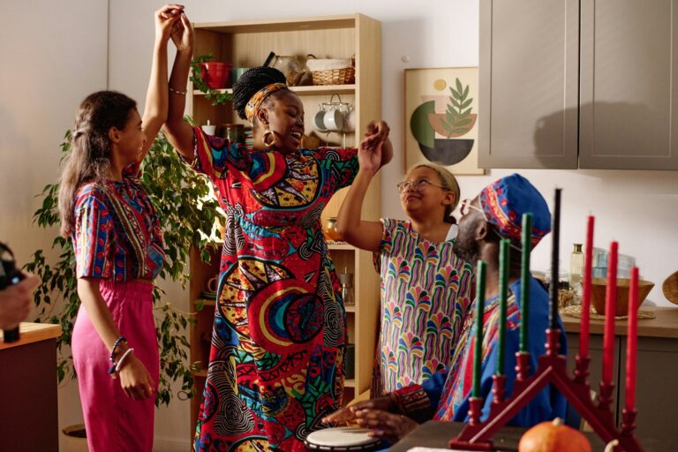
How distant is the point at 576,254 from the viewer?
3.71m

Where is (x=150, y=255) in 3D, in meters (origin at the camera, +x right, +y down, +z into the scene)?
(-0.52, 0.08, 2.33)

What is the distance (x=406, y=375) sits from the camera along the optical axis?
2428mm

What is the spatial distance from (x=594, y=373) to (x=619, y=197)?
2.96ft

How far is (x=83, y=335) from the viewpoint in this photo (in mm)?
2273

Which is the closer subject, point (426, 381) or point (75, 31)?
point (426, 381)

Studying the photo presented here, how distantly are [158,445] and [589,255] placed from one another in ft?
12.0

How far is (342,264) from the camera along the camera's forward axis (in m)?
4.21

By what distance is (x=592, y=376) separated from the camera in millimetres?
3248

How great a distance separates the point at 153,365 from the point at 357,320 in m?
1.58

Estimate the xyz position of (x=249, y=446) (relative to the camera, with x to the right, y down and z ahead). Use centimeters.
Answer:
(-25, 62, 239)

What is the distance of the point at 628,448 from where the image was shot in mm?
1251

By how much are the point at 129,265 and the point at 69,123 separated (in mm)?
2184

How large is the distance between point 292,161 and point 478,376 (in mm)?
1224

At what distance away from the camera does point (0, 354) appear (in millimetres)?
2512

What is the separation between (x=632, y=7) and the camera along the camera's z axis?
3301 millimetres

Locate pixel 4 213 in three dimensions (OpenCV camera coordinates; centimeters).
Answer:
(-148, -6, 376)

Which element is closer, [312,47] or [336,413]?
[336,413]

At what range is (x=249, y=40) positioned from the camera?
429 cm

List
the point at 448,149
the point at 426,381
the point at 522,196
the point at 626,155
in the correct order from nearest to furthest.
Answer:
the point at 522,196, the point at 426,381, the point at 626,155, the point at 448,149

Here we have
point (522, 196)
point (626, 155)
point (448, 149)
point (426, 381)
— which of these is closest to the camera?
point (522, 196)

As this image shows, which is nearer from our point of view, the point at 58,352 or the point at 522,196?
the point at 522,196

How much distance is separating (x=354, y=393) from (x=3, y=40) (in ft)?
7.52
